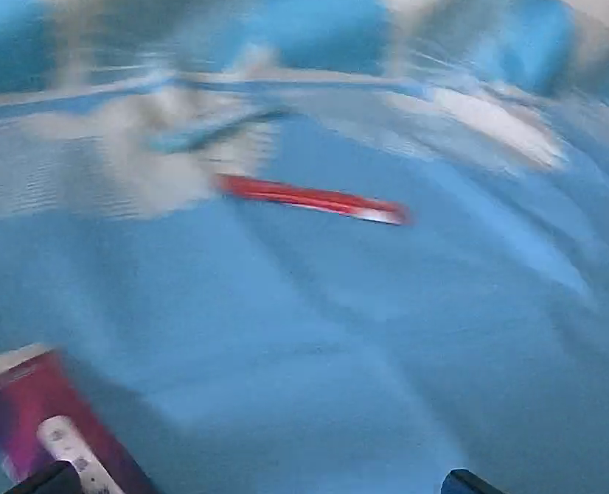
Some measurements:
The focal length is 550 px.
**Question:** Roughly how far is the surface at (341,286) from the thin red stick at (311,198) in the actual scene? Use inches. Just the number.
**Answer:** 3.0

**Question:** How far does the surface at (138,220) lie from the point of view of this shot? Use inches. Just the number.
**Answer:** 11.0

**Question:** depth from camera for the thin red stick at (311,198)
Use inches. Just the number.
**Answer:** 12.4

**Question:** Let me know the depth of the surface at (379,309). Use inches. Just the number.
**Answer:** 9.6

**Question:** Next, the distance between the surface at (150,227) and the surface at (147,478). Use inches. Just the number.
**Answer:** 6.1

